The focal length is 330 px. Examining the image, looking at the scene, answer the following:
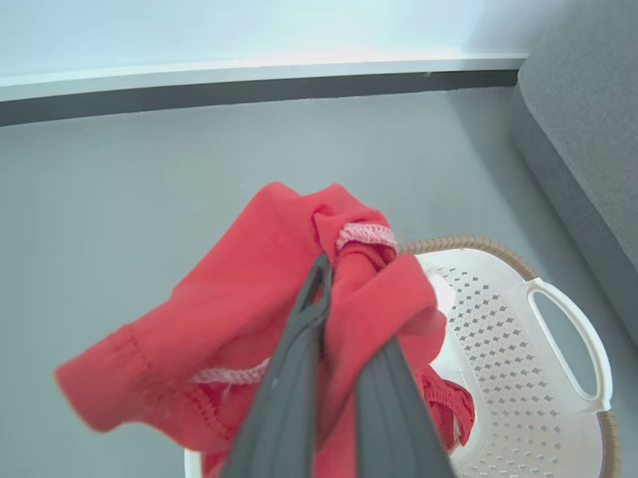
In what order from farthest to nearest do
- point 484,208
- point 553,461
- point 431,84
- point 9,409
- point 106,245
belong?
point 431,84
point 484,208
point 106,245
point 9,409
point 553,461

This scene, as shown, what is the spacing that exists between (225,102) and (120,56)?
0.460 feet

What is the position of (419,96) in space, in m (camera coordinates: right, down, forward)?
(0.175, -0.248, 0.551)

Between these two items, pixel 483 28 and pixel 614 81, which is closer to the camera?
pixel 614 81

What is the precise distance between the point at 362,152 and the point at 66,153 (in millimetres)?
396

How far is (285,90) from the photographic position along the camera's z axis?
0.490 meters

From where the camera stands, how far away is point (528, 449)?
282 millimetres

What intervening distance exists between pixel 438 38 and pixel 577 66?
0.202 m

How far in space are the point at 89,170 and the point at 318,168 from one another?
0.293 metres

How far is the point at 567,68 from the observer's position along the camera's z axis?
1.190 ft

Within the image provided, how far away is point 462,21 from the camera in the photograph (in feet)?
1.500

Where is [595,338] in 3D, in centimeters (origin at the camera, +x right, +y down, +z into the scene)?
(21.6, 7.9, 24.1)

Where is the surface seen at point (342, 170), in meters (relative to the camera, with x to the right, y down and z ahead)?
(0.034, -0.099, 0.466)

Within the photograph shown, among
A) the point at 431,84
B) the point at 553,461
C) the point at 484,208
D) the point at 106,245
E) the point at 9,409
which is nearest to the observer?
the point at 553,461

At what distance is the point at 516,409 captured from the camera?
30.4 centimetres

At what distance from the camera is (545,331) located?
27.7 centimetres

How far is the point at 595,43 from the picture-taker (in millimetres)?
330

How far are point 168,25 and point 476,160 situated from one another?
467 mm

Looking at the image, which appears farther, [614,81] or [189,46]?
[189,46]

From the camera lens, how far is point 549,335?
275 mm

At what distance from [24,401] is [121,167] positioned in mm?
273

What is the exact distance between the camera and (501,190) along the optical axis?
493 millimetres

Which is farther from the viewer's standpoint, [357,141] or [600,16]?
[357,141]
